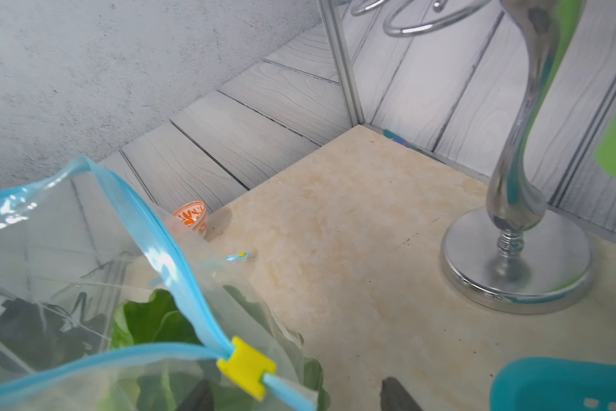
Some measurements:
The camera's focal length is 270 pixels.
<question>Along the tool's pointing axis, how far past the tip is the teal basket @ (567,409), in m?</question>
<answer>The forward offset of the teal basket @ (567,409) from the gripper's fingertips along the gripper's axis is 0.036 m.</answer>
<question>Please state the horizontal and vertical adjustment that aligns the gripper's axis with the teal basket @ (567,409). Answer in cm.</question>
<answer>The sideways and vertical offset from the gripper's axis to the teal basket @ (567,409) is 15.4 cm to the right and 6.9 cm down.</answer>
